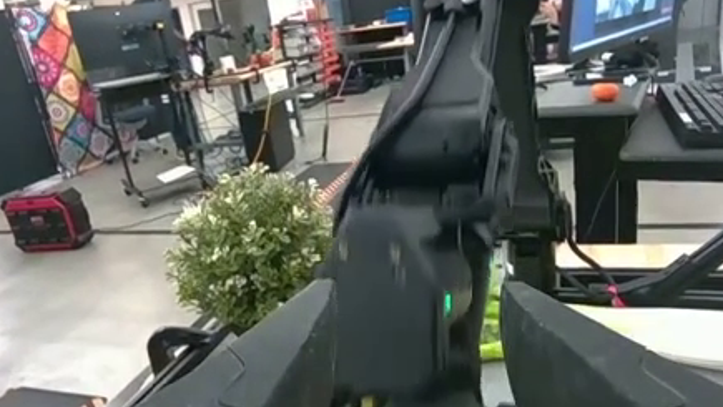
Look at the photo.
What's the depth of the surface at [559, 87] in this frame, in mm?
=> ~1126 millimeters.
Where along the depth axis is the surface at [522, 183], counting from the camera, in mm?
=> ~560 millimeters.
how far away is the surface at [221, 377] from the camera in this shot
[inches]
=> ~2.6 inches.
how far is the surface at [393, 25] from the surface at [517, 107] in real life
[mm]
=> ~5162 millimeters.
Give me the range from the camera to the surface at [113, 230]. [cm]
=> ~374.1 centimeters.
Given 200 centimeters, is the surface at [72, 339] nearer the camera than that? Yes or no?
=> No.
